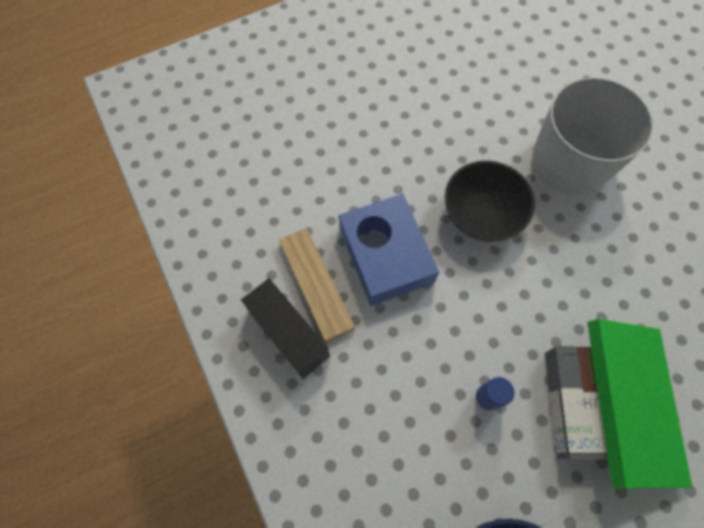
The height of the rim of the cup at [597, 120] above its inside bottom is 6 centimeters.
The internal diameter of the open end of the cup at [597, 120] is 8 centimeters.
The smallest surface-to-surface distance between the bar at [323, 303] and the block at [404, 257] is 2 centimeters.
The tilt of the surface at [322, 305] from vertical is 90°.
